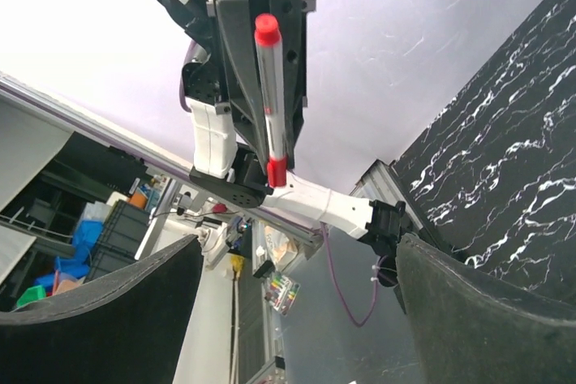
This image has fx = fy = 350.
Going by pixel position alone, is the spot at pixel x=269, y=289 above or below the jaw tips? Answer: In the picture, the spot at pixel x=269, y=289 is below the jaw tips.
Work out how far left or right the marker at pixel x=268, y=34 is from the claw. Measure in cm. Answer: Best guess: 0.5 centimetres left.
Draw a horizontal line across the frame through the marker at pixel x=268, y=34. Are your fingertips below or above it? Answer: The fingertips appear below the marker at pixel x=268, y=34 in the frame.
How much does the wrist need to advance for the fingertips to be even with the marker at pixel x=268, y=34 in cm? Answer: Around 5.6 centimetres forward.
